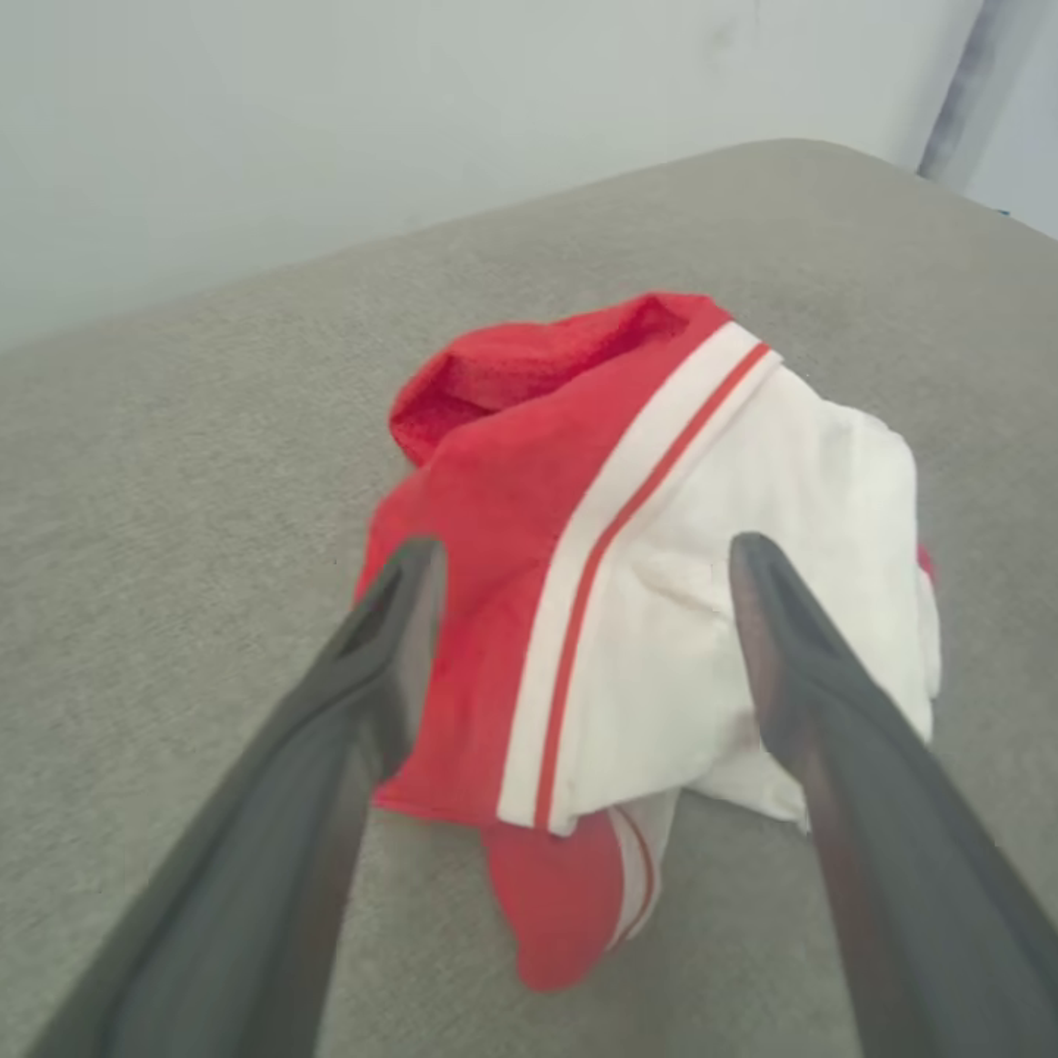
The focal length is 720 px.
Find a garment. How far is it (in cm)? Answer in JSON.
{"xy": [614, 435], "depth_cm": 18.5}
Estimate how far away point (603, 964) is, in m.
0.19
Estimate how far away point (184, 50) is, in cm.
46.2
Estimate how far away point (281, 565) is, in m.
0.25
